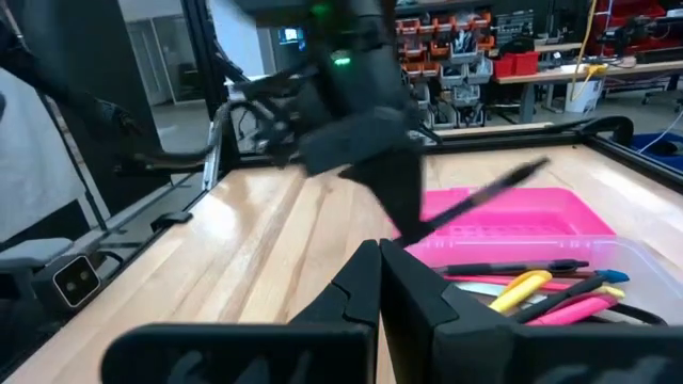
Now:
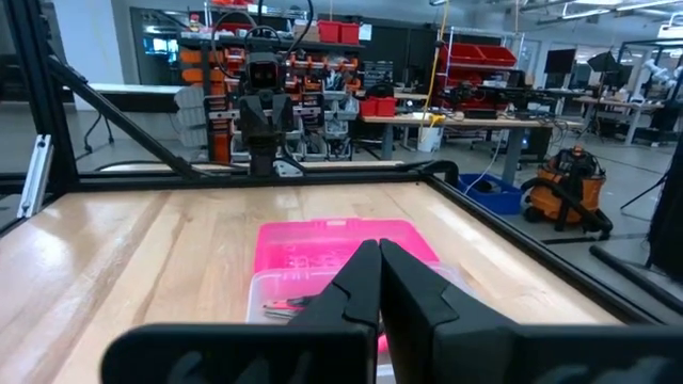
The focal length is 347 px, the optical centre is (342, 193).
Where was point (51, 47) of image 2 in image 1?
[216, 46]
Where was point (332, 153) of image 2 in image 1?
[462, 121]
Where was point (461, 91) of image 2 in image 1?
[632, 29]
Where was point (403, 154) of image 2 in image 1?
[547, 117]
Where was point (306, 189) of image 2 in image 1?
[442, 158]
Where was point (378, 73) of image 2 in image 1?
[515, 25]
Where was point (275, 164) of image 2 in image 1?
[407, 135]
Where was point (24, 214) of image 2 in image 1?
[206, 188]
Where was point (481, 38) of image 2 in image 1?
out of view
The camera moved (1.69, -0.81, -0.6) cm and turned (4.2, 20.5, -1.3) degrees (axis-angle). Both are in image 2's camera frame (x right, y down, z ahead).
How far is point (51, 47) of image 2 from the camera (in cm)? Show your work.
Match in image 1: (216, 46)
Lens distortion: small
Corrected for the turn = (216, 46) rotated by (-4.2, -20.5, 1.3) degrees = (58, 41)
Disparity in x = 58 - 51 = 7 px, too small to triangulate
Depth by eye ~ 53.4 cm
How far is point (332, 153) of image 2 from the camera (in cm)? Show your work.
Match in image 1: (462, 121)
Lens distortion: small
Corrected for the turn = (462, 121) rotated by (-4.2, -20.5, 1.3) degrees = (334, 152)
Disparity in x = 334 - 332 = 2 px, too small to triangulate
Depth by eye ~ 227.8 cm
